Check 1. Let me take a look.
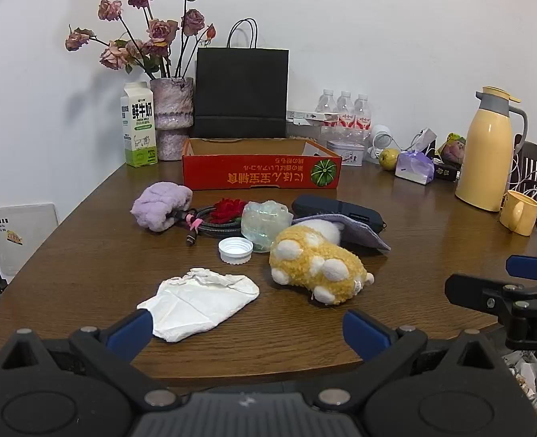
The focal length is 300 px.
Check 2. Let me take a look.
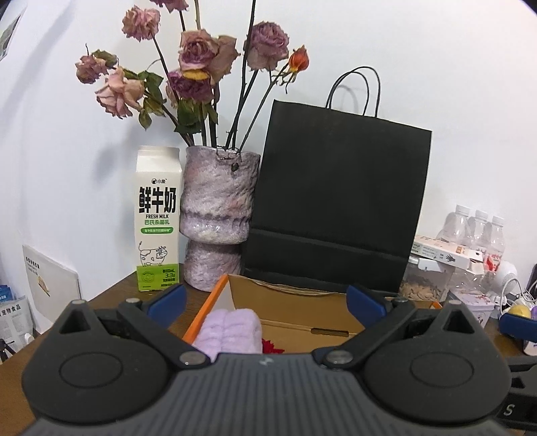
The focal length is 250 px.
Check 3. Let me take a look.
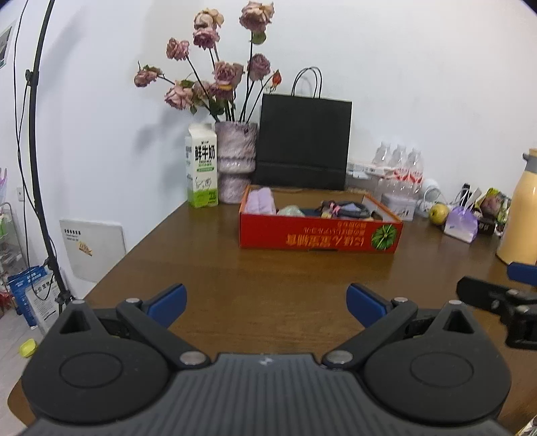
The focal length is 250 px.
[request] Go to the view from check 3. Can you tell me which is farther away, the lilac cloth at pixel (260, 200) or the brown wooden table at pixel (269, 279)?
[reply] The lilac cloth
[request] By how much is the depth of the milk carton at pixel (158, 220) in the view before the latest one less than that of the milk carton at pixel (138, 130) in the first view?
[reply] 36.2 centimeters
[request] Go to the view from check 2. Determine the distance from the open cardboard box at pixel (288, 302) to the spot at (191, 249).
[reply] 19.1 centimeters
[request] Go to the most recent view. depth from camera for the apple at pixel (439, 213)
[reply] 64.8 centimeters
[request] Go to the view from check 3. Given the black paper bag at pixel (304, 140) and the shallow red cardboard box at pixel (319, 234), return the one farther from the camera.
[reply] The black paper bag
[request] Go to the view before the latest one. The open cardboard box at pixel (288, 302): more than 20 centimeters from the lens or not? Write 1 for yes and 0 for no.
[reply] 1
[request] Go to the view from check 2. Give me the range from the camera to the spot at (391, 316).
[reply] 8.1 centimeters
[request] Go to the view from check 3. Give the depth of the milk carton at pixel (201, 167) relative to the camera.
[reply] 66.6 centimeters
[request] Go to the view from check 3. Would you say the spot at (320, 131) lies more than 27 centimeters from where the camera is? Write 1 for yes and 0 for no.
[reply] 1
